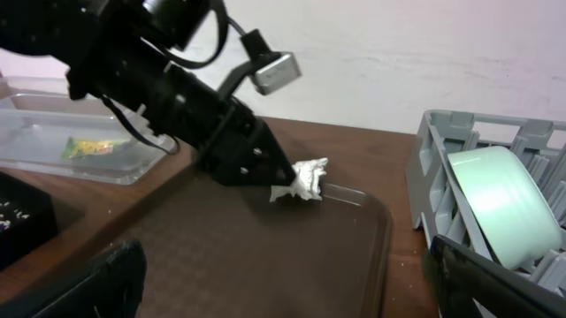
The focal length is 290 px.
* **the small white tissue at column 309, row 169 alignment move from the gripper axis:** 0.04 m right and 0.10 m down
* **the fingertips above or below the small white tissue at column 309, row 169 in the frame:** below
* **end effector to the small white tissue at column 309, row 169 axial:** 0.27 m
